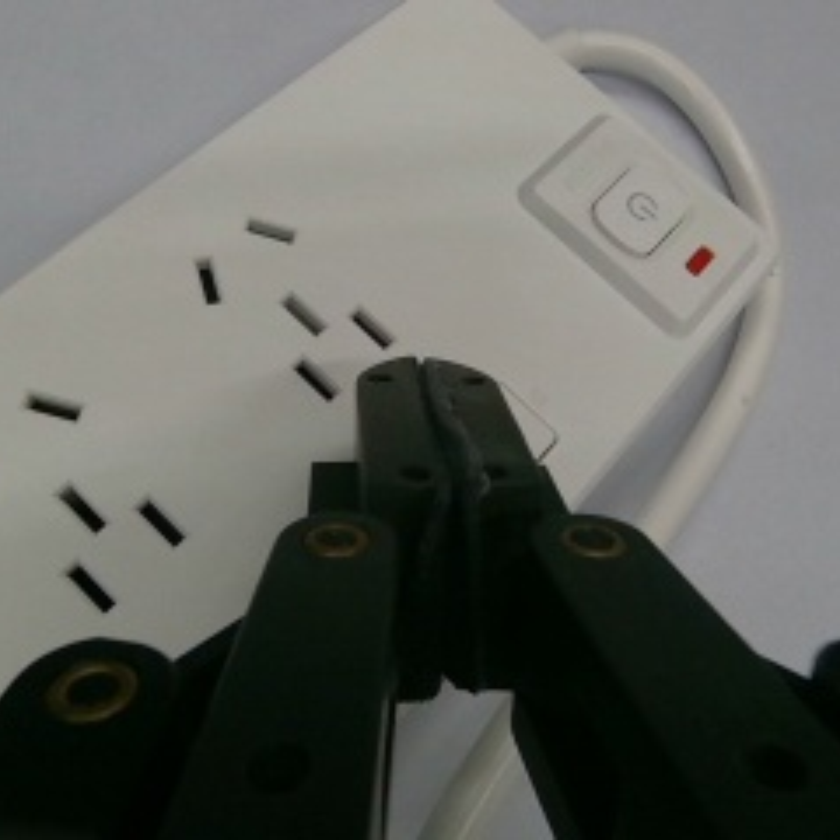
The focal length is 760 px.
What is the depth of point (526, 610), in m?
0.08
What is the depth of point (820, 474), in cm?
15.3
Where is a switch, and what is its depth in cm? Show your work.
Pixel: (642, 204)
Endpoints: (617, 185), (667, 234)
Span in the image = √((667 − 617)² + (234 − 185)²) = 70 px
Physical span ≈ 1.2 cm
Distance = focal length × physical span / span in the image = 760 × 1.2 / 70 = 13.0 cm
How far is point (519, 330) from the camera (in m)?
0.12
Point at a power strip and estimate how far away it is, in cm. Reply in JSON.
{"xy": [43, 498], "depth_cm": 10.6}
